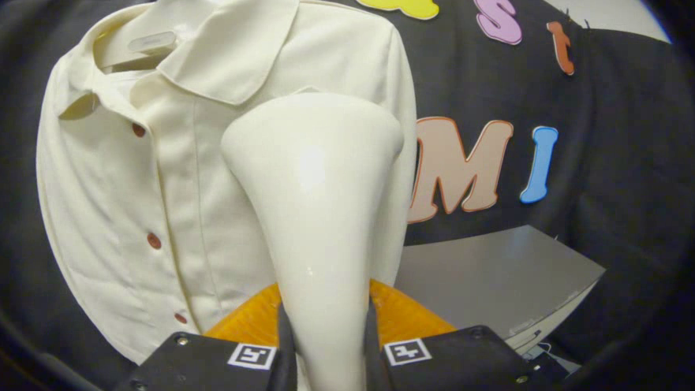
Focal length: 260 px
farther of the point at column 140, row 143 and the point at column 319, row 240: point at column 140, row 143
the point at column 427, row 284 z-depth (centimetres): 39.5
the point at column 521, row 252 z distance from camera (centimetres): 46.8
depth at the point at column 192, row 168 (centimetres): 15.3
